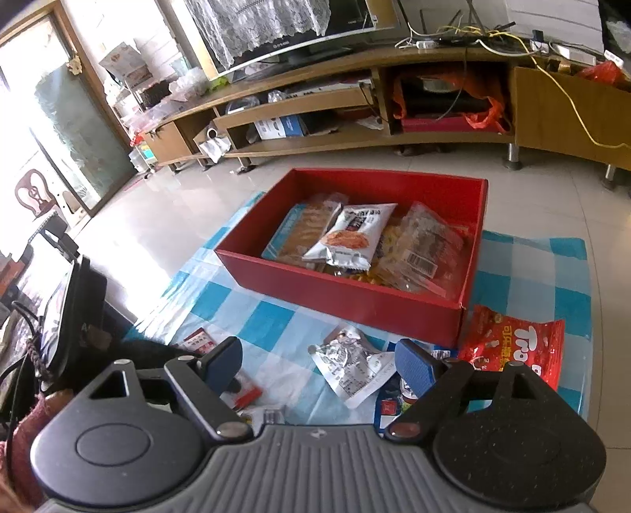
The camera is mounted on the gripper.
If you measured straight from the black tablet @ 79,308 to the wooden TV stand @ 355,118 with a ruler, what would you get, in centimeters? about 111.4 cm
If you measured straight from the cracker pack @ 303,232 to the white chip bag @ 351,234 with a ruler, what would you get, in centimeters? about 8.2 cm
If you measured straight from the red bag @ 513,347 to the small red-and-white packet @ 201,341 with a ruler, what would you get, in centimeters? about 33.8 cm
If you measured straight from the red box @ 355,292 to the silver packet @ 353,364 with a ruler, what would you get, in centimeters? about 6.5 cm
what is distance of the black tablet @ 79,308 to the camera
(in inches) about 5.7 in
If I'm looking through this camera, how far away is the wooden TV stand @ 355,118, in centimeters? about 102.0 cm
